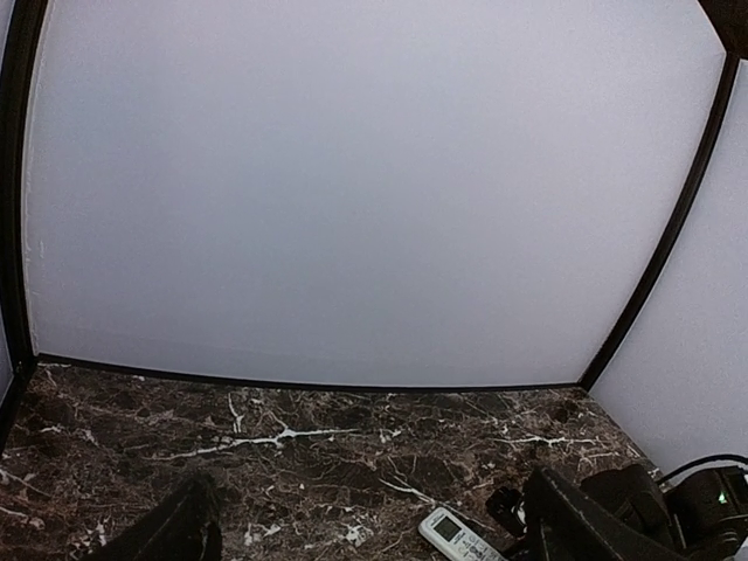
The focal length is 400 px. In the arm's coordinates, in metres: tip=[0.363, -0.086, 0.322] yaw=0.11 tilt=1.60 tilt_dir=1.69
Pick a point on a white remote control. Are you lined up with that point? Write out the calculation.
White remote control: at (442, 528)
Where the gripper would land if lowered vertically: below the picture
Gap right in the picture ≈ 0.195 m
Gap up in the picture ≈ 0.204 m
Picture right, in the arm's axes = (cos(yaw), sin(yaw)) = (cos(0.11), sin(0.11)) = (0.994, 0.110)
Picture up, in the arm's axes = (-sin(yaw), cos(yaw)) = (-0.110, 0.994)
Move = gap right × picture right + gap up × picture up = 0.195 × (0.994, 0.110) + 0.204 × (-0.110, 0.994) = (0.171, 0.224) m
Goal = tip + move = (0.363, -0.086) + (0.171, 0.224) = (0.534, 0.138) m
Distance to move = √(0.171² + 0.224²) = 0.282 m
Lined up (within 0.02 m)? 0.282 ≥ 0.02, so no
